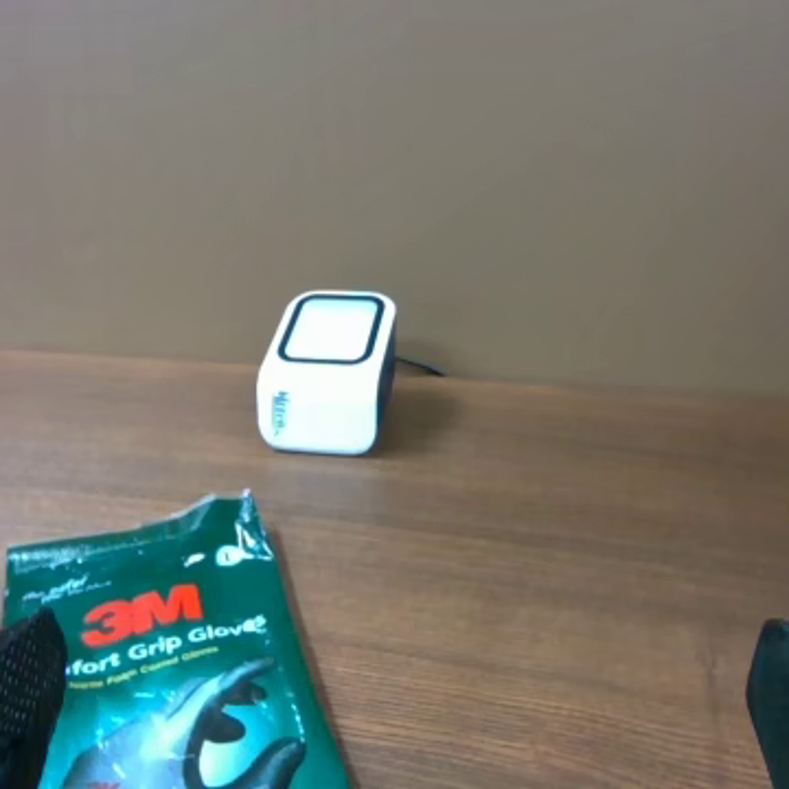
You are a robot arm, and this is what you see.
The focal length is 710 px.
sideways offset the teal packet at (x=191, y=711) vs gripper
90 mm left.
What forward distance along the gripper's axis separates the fingertips from the teal packet at (x=191, y=711)?
Roughly 137 mm.
